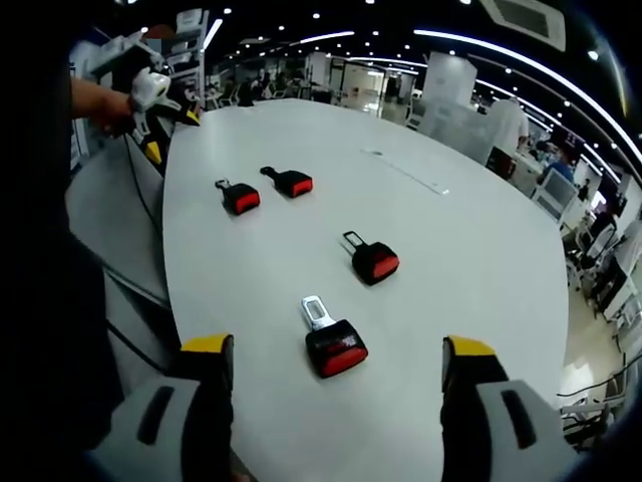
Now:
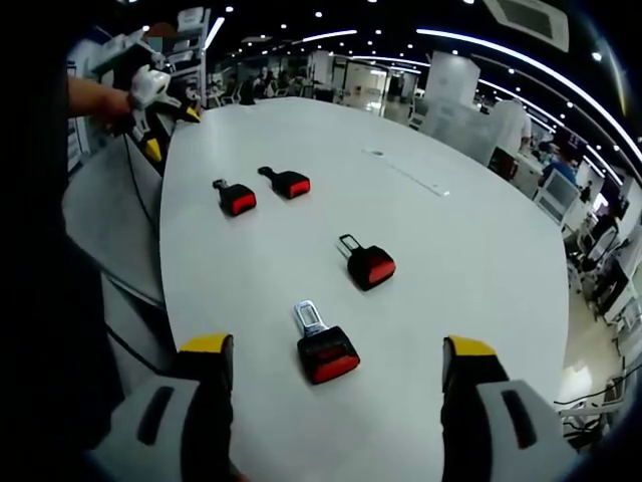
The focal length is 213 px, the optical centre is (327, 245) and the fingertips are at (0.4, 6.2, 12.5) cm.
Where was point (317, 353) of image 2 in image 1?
[326, 347]
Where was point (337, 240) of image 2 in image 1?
[341, 237]
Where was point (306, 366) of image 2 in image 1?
[314, 359]
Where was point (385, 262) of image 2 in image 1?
[389, 258]
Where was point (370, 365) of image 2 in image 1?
[376, 357]
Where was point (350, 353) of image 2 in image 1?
[358, 346]
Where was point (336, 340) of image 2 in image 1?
[344, 334]
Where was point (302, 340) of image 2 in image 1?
[310, 334]
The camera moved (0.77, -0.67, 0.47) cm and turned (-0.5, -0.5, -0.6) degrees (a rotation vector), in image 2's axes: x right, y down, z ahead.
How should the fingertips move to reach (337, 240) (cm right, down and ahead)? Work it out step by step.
Match in image 1: (341, 237)
Lens distortion: small
Corrected for the turn = (341, 237) rotated by (0.5, 0.5, 0.6) degrees = (343, 235)
Disparity in x = 343 - 337 = 6 px, too small to triangulate
Depth by eye: about 31.6 cm
Right of the camera = (x - centre x) * depth / focal length = (337 - 327) * 31.6 / 213 = 1.5 cm
Down from the camera = (y - centre y) * depth / focal length = (240 - 245) * 31.6 / 213 = -0.7 cm
Offset = (right, down, depth) - fingertips = (1.5, -0.7, 31.6) - (0.4, 6.2, 12.5) = (1.1, -6.9, 19.1) cm
If I closed now, would that point be between the fingertips? no
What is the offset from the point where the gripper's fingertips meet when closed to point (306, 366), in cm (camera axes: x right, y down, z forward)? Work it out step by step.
Match in image 1: (314, 359)
Lens distortion: too large to triangulate
Depth by eye: about 17.5 cm
Right of the camera: about -2.0 cm
Down from the camera: about 11.2 cm
Offset = (right, down, depth) - fingertips = (-2.0, 11.2, 17.5) - (0.4, 6.2, 12.5) = (-2.4, 5.0, 5.0) cm
If I closed now, would that point be between the fingertips? no
